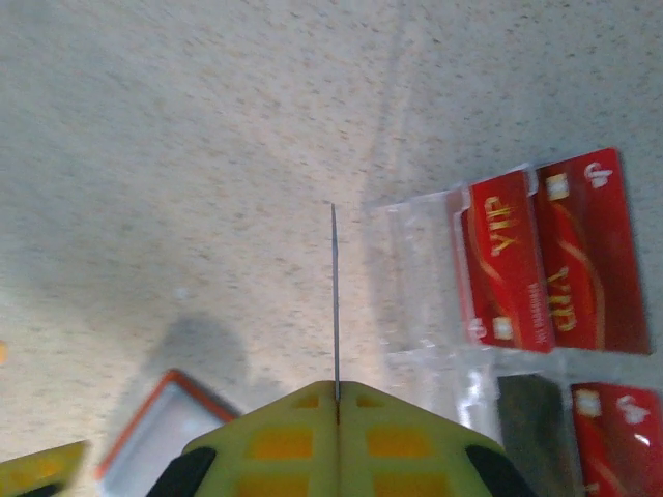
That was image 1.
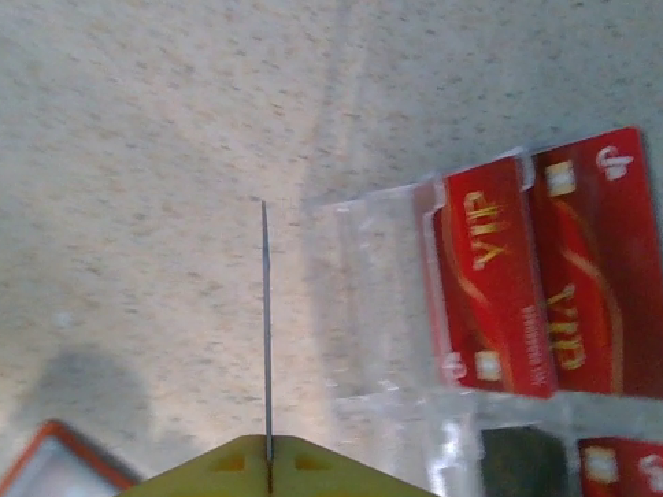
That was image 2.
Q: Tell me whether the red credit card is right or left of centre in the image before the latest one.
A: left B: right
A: B: right
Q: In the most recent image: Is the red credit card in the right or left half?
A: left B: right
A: B: right
